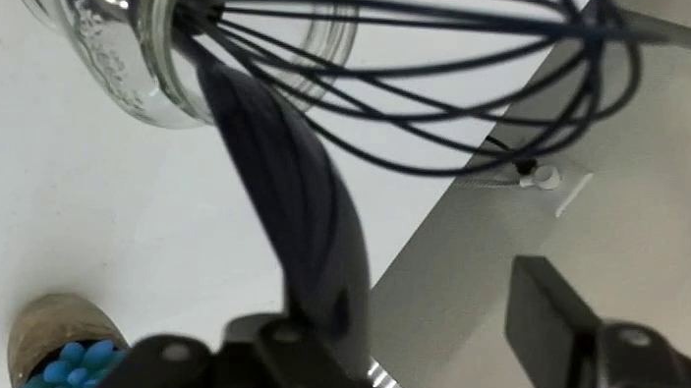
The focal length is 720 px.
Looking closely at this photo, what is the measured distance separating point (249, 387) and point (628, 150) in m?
0.890

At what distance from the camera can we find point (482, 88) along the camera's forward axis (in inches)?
20.27

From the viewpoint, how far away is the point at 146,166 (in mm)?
388

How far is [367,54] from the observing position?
1.442 ft

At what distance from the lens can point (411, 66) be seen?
46.4 centimetres

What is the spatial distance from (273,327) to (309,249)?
28 millimetres

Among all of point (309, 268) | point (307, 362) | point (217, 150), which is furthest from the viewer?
point (217, 150)

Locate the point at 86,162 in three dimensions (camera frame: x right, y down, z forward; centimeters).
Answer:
(-13.4, -1.6, 36.7)

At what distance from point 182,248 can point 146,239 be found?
2.5 cm

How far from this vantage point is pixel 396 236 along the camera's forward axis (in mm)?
532

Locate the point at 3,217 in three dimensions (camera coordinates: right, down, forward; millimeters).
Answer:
(-174, 12, 354)

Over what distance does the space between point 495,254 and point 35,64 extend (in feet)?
2.430

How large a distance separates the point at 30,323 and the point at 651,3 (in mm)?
892

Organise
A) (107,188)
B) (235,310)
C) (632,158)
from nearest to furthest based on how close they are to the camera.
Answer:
(107,188) < (235,310) < (632,158)

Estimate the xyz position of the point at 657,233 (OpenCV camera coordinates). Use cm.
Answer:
(35.9, 4.6, 86.6)

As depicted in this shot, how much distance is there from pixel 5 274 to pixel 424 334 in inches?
27.49

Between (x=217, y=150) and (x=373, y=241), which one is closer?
(x=217, y=150)

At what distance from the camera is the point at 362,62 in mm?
441

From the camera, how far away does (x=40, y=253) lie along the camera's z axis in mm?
375

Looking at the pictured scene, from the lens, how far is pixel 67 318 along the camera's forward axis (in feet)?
1.178

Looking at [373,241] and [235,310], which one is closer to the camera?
[235,310]

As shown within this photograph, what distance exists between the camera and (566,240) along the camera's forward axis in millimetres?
924

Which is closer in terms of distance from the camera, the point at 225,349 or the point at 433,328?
the point at 225,349
